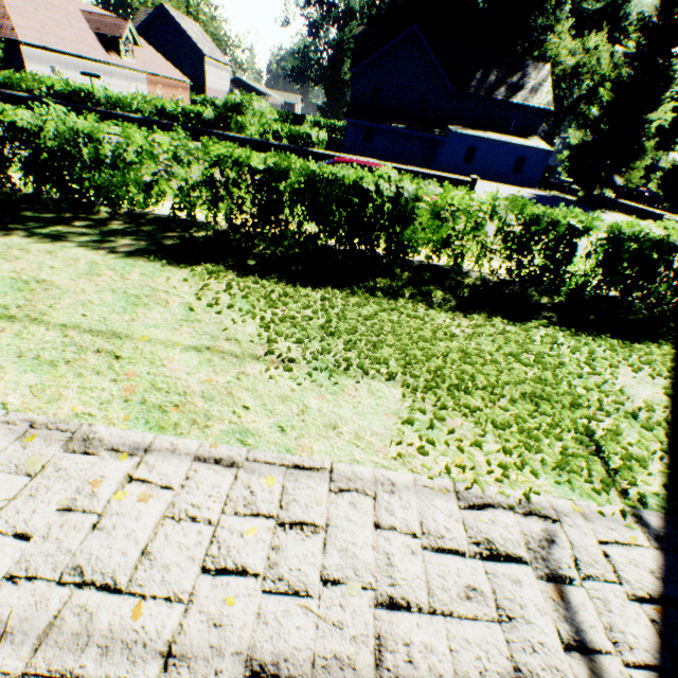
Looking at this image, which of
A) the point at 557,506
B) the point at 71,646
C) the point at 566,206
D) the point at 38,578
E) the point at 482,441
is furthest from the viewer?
the point at 566,206

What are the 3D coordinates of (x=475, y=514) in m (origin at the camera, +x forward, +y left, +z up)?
(2.83, -1.14, -1.47)

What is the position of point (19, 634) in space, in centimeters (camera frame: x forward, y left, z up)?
(181, 170, -157)

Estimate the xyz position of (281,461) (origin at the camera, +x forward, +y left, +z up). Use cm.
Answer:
(296, 50, -107)

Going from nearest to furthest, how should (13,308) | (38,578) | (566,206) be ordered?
1. (38,578)
2. (13,308)
3. (566,206)

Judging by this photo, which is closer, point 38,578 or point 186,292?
point 38,578

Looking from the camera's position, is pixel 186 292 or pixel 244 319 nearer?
pixel 244 319

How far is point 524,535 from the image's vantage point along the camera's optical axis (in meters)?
2.75

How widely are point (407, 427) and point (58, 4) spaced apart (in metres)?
44.4

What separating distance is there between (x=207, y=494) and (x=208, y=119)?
78.7 feet

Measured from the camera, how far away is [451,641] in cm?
209

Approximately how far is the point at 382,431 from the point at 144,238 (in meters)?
6.10

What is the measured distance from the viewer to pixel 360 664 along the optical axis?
1.93 m

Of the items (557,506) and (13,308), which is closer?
(557,506)

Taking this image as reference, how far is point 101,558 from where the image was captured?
2148 mm

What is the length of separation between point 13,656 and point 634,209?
3643cm

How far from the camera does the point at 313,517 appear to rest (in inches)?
102

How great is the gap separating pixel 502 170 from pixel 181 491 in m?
40.0

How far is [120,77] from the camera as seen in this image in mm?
31078

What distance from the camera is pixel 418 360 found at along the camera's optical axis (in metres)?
4.52

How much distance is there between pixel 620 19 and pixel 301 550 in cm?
8353

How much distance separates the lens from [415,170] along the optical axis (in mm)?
20781

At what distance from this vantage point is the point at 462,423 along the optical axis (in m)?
3.68
